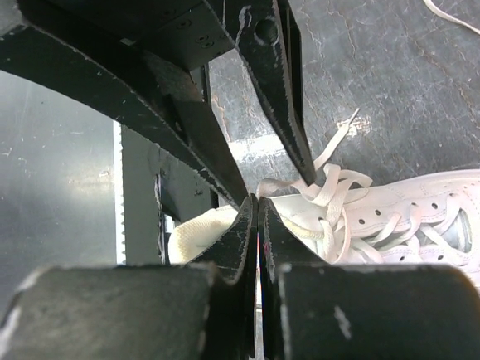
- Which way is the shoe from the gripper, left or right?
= right
